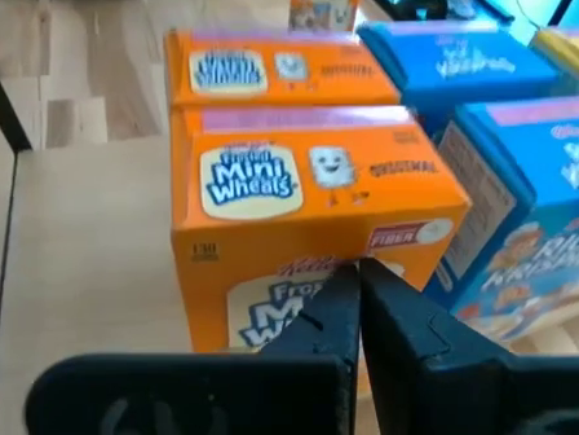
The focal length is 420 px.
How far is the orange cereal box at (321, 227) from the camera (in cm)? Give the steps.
Real size ≈ 6.8 cm
Edges: (173, 230), (455, 226)
Apparent size = √((455 - 173)² + (230 - 226)²) = 282 px
Depth = focal length × real size / apparent size = 420 × 6.8 / 282 = 10.1 cm
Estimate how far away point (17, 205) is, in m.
0.231
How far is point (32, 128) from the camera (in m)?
0.334
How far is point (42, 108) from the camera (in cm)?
35.1
